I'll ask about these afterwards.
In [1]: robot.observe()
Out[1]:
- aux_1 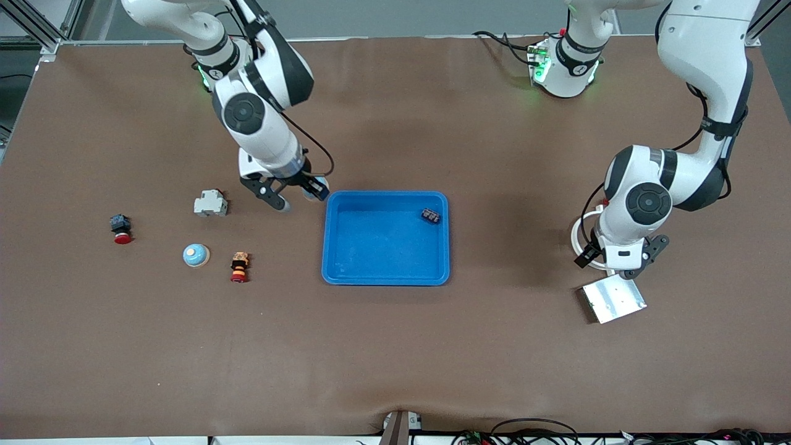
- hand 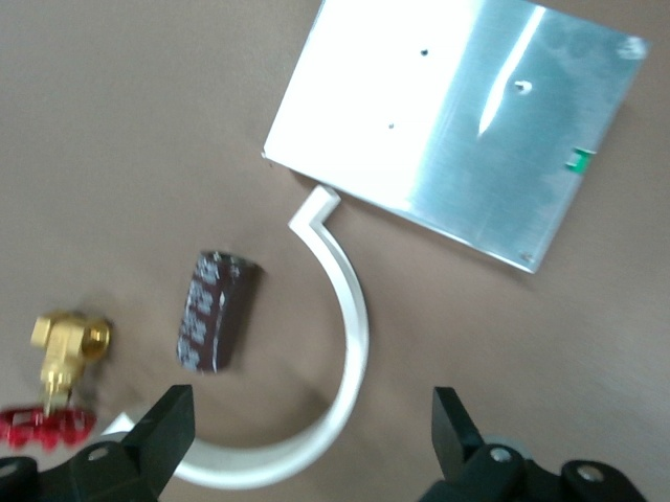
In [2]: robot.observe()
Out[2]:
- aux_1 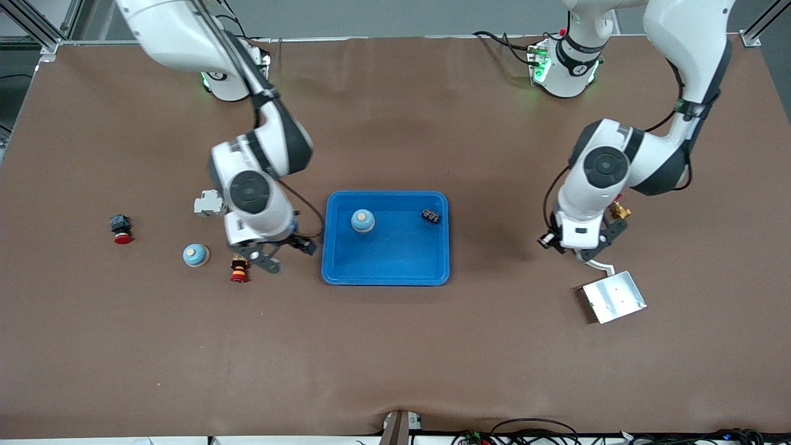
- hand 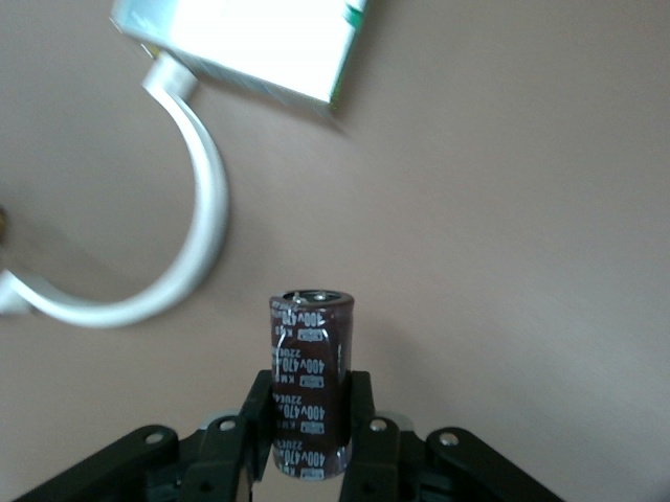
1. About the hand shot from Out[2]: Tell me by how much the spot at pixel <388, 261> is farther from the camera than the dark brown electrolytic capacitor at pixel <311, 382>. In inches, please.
5.0 inches
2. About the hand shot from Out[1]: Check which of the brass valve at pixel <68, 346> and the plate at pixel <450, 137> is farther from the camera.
The brass valve
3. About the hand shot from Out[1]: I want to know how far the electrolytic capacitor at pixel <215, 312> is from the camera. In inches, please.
8.4 inches
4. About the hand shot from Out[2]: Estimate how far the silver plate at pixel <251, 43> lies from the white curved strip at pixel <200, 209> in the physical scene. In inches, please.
3.9 inches
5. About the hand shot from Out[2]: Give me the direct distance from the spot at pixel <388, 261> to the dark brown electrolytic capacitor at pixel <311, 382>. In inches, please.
5.5 inches
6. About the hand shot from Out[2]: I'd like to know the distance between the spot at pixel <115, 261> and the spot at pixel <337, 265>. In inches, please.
6.0 inches
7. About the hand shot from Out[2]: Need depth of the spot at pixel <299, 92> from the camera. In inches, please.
9.0 inches
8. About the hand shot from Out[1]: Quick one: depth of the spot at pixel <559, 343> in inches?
8.0 inches
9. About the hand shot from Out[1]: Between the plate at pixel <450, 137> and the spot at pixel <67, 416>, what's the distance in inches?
10.5 inches
